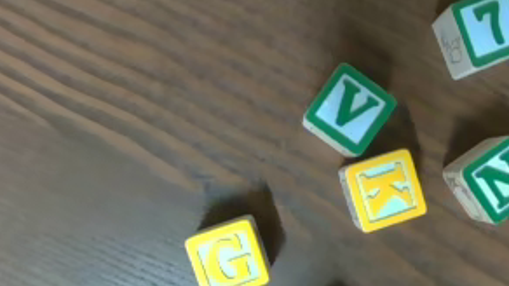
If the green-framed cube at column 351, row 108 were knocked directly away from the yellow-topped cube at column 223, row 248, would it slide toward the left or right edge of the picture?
Right
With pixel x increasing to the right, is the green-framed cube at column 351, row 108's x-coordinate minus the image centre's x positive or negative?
Positive
